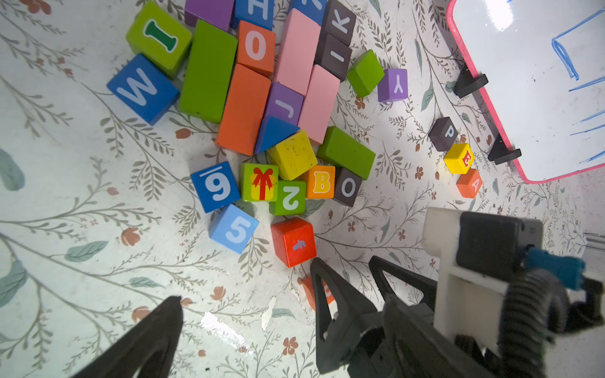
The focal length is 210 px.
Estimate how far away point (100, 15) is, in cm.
13.4
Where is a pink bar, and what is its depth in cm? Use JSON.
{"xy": [301, 29], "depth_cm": 17.9}
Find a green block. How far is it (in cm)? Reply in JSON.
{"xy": [341, 150], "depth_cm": 20.8}
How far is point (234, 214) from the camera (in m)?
0.168
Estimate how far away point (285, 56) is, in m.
0.174
